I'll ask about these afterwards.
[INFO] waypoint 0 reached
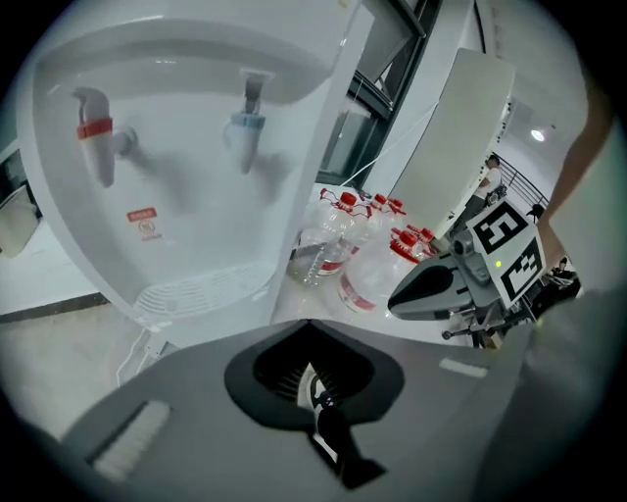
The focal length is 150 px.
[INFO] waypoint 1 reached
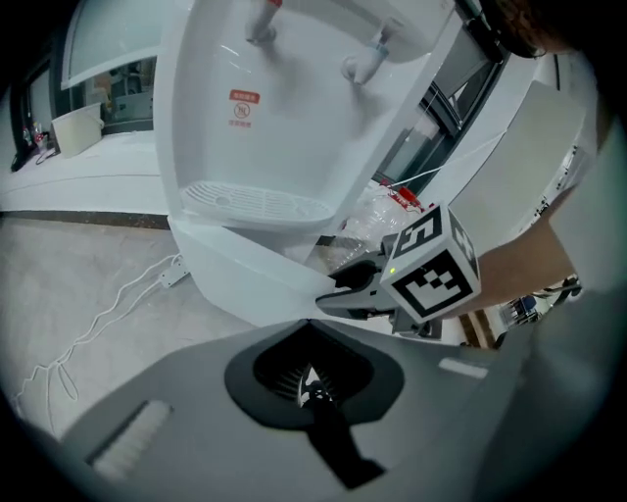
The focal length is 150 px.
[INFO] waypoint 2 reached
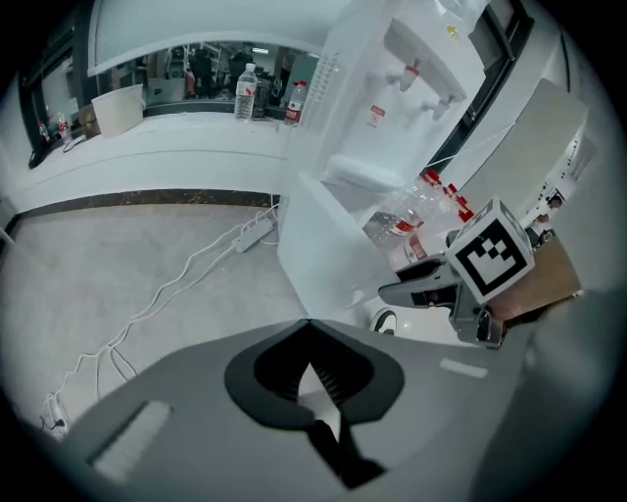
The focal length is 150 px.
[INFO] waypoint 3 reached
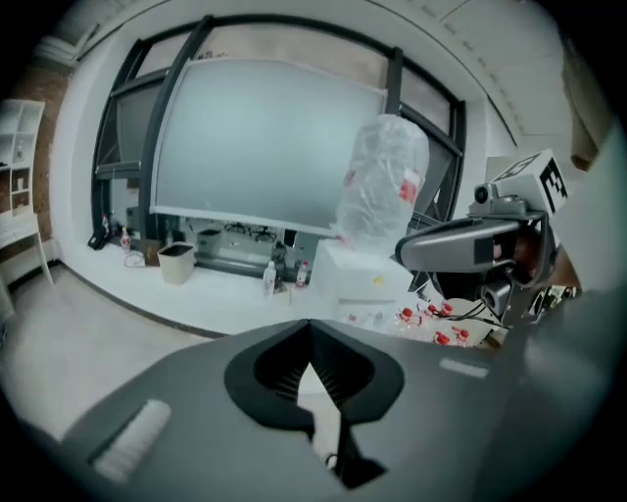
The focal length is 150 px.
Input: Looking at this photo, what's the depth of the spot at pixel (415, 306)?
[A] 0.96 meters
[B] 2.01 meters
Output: [A]
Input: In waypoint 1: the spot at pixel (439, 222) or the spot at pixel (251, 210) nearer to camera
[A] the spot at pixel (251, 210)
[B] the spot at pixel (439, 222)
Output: [B]
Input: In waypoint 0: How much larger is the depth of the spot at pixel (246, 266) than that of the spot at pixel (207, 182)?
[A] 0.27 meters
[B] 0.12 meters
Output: [B]
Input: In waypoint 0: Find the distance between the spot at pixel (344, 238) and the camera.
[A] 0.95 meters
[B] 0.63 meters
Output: [B]
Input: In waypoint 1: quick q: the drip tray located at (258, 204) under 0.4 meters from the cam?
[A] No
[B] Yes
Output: [B]
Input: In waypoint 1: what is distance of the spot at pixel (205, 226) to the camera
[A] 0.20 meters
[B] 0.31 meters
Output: [A]
